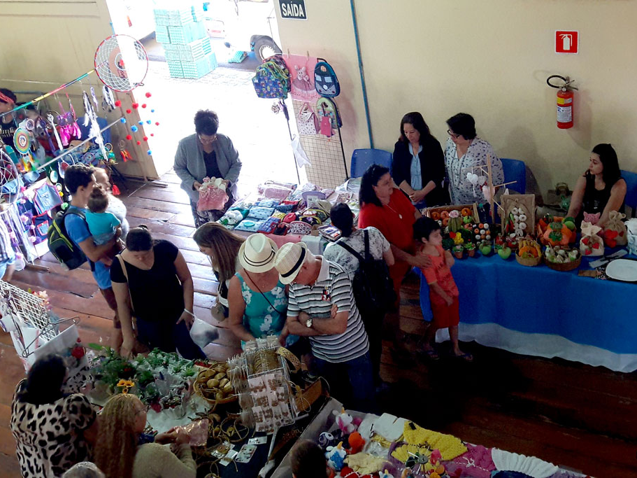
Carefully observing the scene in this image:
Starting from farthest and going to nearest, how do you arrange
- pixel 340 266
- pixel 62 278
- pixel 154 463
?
pixel 62 278, pixel 340 266, pixel 154 463

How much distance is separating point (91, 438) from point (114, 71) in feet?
17.4

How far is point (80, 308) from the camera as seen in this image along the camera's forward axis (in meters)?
6.28

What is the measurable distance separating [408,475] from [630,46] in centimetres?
349

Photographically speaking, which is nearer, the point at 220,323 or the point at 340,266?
the point at 340,266

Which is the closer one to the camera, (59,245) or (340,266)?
(340,266)

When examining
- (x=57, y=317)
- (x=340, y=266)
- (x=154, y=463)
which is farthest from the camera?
(x=57, y=317)

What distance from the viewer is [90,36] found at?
25.0 feet

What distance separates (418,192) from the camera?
5.43 metres

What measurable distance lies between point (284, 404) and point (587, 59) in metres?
3.47

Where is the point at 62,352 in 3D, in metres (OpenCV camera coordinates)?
(-1.62, 0.72, 4.10)

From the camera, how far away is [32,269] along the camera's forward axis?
7032 mm

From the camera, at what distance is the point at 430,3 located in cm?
541

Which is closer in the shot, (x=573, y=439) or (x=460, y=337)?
(x=573, y=439)

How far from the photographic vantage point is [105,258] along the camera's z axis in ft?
16.0

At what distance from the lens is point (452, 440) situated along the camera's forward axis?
135 inches

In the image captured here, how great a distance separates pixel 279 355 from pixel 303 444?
822 mm

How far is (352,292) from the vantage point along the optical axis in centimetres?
387

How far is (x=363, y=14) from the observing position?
578 centimetres

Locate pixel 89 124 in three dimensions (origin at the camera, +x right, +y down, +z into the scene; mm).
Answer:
(-2651, -1322, 7531)

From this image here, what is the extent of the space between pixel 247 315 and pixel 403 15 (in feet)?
10.0

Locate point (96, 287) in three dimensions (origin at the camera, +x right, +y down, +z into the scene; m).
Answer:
(-2.23, 0.49, 6.52)

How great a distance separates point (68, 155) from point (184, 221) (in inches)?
56.9
